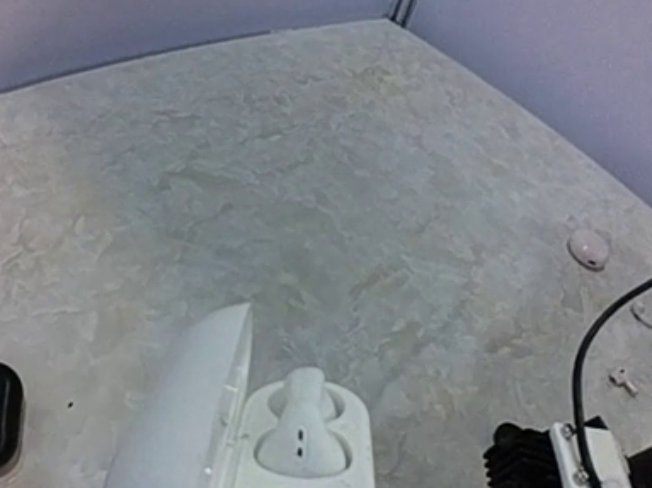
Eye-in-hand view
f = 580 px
how far past the spot at pixel 302,449 is the desk at pixel 257,170, depth-wise
(Unit: metres) Roughly is fine. Digits only.
0.43
Roughly how far is the spot at pixel 319,131 from the spot at pixel 312,220 in the actual scene (metres)? Roughly is fine. Digits only.
0.14
